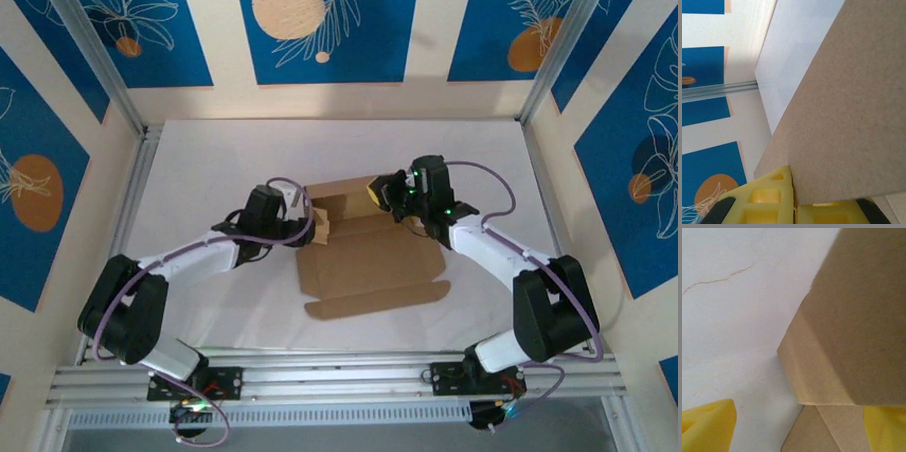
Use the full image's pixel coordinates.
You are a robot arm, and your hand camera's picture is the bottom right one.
- How far does the camera sit from the thin brownish hairline at <708, 281>?
- ~0.19 m
- distance camera the spot at pixel <873, 424>
- ~0.08 m
- How far is the spot at pixel <873, 424> to the thin brownish hairline at <708, 281>?
- ~0.19 m
- What's the straight distance from the spot at pixel <786, 442> over to the spot at pixel <897, 444>?
- ~0.12 m
- What depth would a depth sensor at the camera report for the spot at pixel <896, 431>?
- ~0.06 m
- distance the spot at pixel <763, 339> and the spot at pixel <896, 431>
- ~0.14 m
